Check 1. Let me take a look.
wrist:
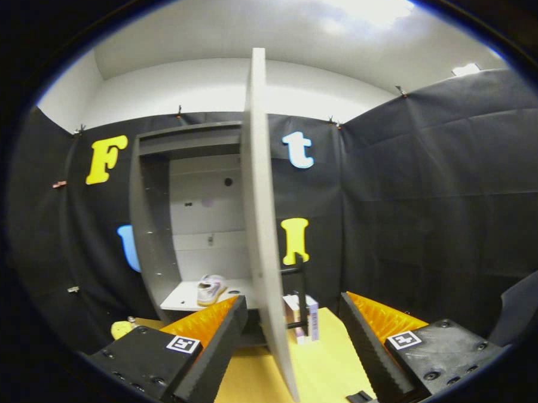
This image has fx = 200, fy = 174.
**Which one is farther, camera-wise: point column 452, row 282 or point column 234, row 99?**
Comparing point column 234, row 99 and point column 452, row 282, the more distant object is point column 234, row 99.

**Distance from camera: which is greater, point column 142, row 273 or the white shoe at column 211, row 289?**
Seen from the camera, of point column 142, row 273 and the white shoe at column 211, row 289 the further one is the white shoe at column 211, row 289.

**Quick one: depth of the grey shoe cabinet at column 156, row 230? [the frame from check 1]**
The estimated depth of the grey shoe cabinet at column 156, row 230 from the camera is 58 centimetres.

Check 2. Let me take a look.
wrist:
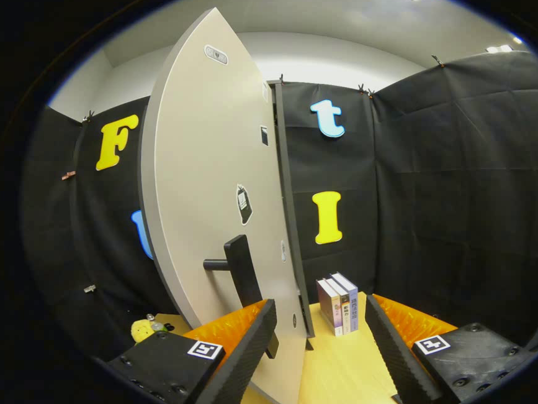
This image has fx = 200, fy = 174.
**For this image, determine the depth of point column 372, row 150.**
In camera coordinates, point column 372, row 150 has a depth of 98 centimetres.

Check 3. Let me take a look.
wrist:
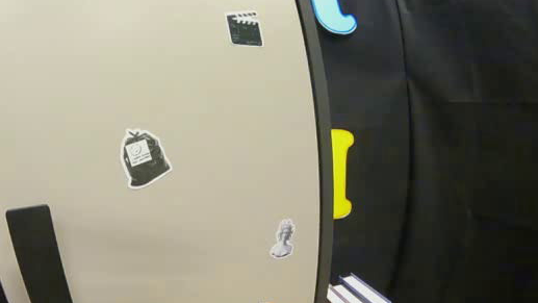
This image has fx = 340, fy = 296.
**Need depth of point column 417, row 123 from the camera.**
The depth of point column 417, row 123 is 104 centimetres.

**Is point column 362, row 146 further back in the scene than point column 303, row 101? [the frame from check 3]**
yes

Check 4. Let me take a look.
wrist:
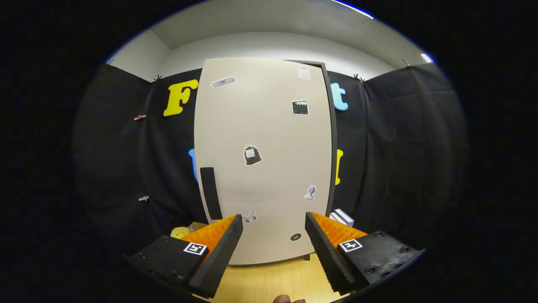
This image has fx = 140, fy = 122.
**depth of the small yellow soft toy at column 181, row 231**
The small yellow soft toy at column 181, row 231 appears at a camera distance of 50 centimetres.

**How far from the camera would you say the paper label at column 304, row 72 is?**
In this image, the depth of the paper label at column 304, row 72 is roughly 31 centimetres.

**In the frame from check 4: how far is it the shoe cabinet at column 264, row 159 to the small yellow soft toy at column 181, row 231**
Taking depth into account, the shoe cabinet at column 264, row 159 and the small yellow soft toy at column 181, row 231 are 67 centimetres apart.

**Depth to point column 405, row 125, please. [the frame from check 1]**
The camera sees point column 405, row 125 at a depth of 69 centimetres.

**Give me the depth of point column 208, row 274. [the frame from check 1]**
Point column 208, row 274 sits 75 centimetres from the camera.

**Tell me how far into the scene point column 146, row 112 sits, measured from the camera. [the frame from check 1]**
In camera coordinates, point column 146, row 112 has a depth of 91 centimetres.

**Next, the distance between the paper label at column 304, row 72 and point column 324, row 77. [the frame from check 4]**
The estimated distance from point column 324, row 77 to the paper label at column 304, row 72 is 7 centimetres.

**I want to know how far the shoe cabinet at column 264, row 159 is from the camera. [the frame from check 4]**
From the lens, the shoe cabinet at column 264, row 159 is about 30 centimetres away.

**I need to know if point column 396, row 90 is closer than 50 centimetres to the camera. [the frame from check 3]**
no

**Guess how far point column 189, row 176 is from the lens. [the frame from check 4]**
Point column 189, row 176 appears at a camera distance of 72 centimetres.

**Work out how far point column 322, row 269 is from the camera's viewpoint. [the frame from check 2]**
Point column 322, row 269 is at a depth of 99 centimetres.

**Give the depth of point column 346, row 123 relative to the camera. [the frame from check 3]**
The estimated depth of point column 346, row 123 from the camera is 99 centimetres.

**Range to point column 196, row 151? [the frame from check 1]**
The range from the camera to point column 196, row 151 is 66 centimetres.

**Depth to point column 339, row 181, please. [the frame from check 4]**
The camera sees point column 339, row 181 at a depth of 91 centimetres.

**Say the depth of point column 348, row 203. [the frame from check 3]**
Point column 348, row 203 lies at roughly 102 centimetres from the camera.

